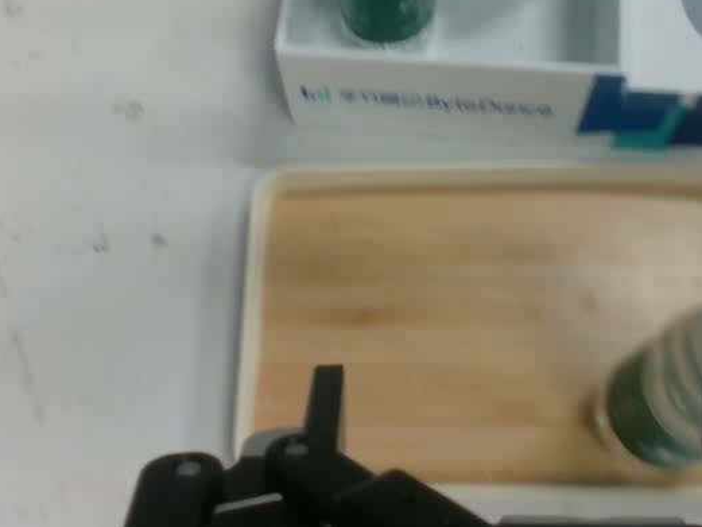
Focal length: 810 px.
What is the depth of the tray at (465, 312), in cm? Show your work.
Real size: about 18.8 cm
Opposite edges: (500, 481), (506, 170)
Size in the image = sqrt((506 - 500)^2 + (481 - 170)^2) = 311 px
Distance from the camera = focal length * real size / size in the image = 810 * 18.8 / 311 = 49.0 cm
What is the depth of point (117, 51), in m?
0.558
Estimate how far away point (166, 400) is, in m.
0.472
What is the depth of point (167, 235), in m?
0.509
